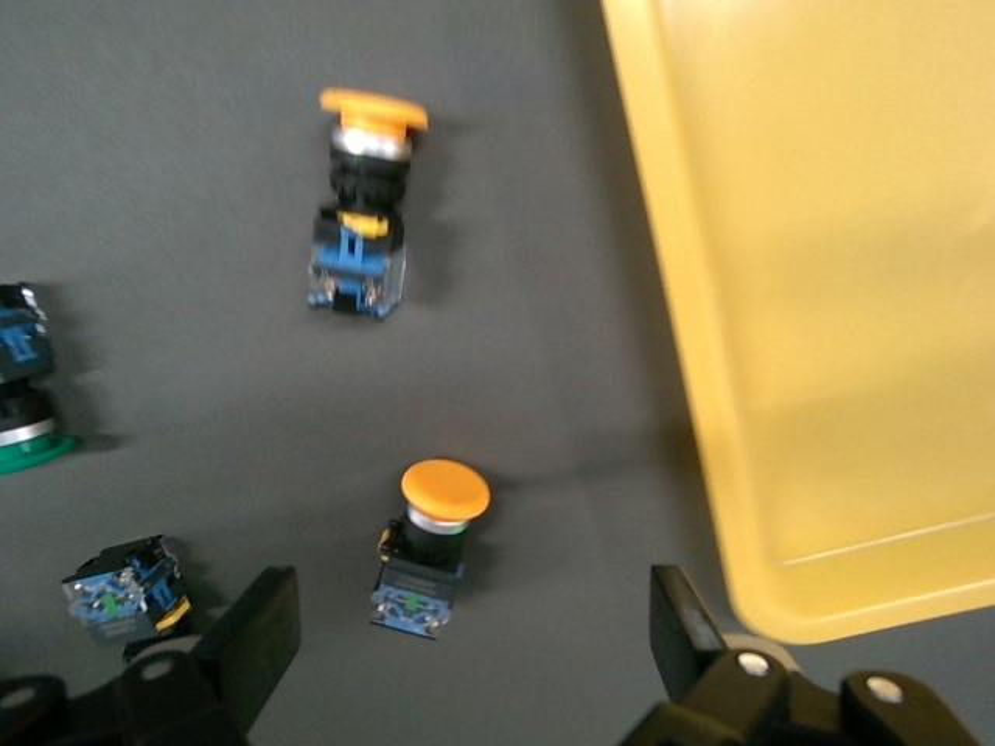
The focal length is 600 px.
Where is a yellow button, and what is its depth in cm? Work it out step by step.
Pixel: (443, 488)
Opposite edges: (401, 490), (488, 490)
Apparent size = 488 − 401 = 87 px
True size ≈ 3.9 cm
Depth = focal length × true size ÷ apparent size = 600 × 3.9 ÷ 87 = 26.9 cm
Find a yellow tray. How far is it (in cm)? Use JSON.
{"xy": [813, 139], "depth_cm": 23.3}
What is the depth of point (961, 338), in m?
0.26
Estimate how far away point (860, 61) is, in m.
0.23
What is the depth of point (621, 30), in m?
0.20
